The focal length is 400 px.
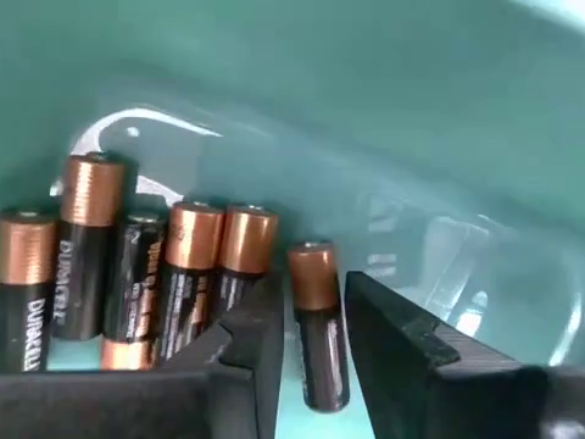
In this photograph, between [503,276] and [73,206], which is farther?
[503,276]

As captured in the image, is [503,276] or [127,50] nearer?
[127,50]

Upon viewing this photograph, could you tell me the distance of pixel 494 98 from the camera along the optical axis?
109mm

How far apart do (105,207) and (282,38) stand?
6.2 centimetres

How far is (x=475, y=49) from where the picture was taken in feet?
0.346

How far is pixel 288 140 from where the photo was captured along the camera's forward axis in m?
0.107

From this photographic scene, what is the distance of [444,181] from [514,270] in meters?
0.037

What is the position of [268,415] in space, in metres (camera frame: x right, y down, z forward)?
(-0.005, 0.037, 0.075)

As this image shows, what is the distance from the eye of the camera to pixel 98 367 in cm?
11.3

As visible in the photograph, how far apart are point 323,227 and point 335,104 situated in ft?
0.111

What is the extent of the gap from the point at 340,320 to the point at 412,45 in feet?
0.246

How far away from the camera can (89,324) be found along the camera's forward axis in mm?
104

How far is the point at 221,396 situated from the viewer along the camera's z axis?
0.039 meters

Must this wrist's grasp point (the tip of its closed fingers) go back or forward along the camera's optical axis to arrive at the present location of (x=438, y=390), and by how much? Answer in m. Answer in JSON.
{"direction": "back", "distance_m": 0.052}

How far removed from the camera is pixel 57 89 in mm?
99

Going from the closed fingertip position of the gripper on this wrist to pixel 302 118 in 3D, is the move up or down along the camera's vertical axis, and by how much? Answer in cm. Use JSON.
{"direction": "up", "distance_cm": 4.6}

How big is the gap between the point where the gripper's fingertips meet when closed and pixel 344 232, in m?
0.018

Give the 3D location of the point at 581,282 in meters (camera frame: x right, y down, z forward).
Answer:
(0.089, 0.019, 0.123)

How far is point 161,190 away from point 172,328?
3.7cm

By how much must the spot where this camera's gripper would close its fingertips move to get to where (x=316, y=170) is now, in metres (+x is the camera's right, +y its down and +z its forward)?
(-0.001, -0.033, 0.001)

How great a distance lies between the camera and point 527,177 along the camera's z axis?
0.376ft

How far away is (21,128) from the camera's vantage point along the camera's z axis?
10.0 cm

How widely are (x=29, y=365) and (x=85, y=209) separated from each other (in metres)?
0.046

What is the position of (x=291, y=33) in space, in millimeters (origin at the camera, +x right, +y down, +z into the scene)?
(0, -47, 100)
